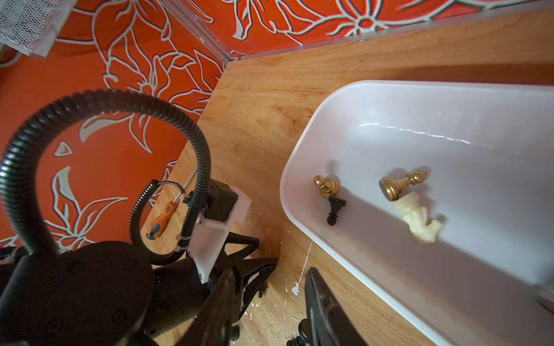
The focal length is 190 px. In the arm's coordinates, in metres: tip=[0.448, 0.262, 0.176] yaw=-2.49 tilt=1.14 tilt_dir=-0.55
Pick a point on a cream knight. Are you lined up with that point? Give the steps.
Cream knight: pixel (419, 222)
Going straight down, the gripper lands at: (366, 288)
Error right in the image ≈ 0.063 m
Error up in the image ≈ 0.048 m
Image right, in the arm's axes = (cos(yaw), sin(yaw)) = (cos(-2.49), sin(-2.49)) = (-0.795, -0.606)
Image up, in the arm's axes = (-sin(yaw), cos(yaw)) = (0.606, -0.795)
Move = error right * image right + error up * image up = 0.063 * (-0.795, -0.606) + 0.048 * (0.606, -0.795) = (-0.021, -0.076) m
Goal = tip + move = (0.448, 0.262) + (-0.021, -0.076) = (0.427, 0.186) m
Length of the move = sqrt((-0.021)^2 + (-0.076)^2) = 0.079 m
Lined up (within 0.02 m)? 0.079 >= 0.02, so no
